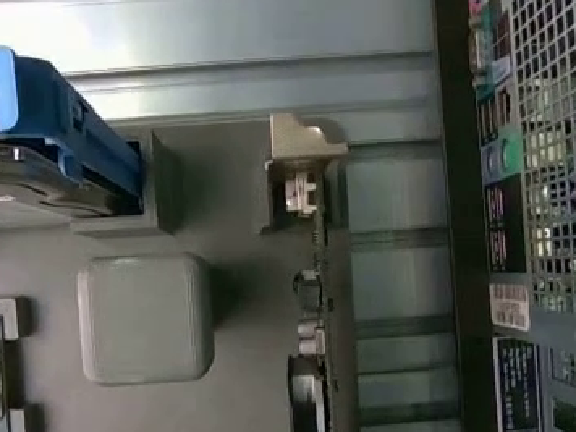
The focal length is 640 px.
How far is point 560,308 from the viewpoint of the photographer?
0.689 ft

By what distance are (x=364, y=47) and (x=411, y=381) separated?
0.150 m

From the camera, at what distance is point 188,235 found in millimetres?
278

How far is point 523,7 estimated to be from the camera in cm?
22.8

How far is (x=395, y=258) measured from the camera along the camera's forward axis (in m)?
0.286

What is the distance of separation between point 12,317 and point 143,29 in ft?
0.452

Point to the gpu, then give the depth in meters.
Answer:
[311,411], 0.201 meters

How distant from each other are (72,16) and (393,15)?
0.467ft

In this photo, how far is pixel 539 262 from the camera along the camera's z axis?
0.224 meters

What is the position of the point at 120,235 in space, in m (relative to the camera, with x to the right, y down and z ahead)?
(-0.069, 0.008, 0.262)

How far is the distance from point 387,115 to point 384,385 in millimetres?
121

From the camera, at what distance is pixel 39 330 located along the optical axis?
271 millimetres

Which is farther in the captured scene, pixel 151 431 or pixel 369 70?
pixel 369 70

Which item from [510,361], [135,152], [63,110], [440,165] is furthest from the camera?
[440,165]

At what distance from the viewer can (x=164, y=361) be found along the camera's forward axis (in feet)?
0.447

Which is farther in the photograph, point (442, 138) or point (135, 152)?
point (442, 138)

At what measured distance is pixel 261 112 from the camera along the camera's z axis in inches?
11.39

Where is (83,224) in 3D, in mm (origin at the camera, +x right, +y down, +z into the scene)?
(-77, 3, 239)
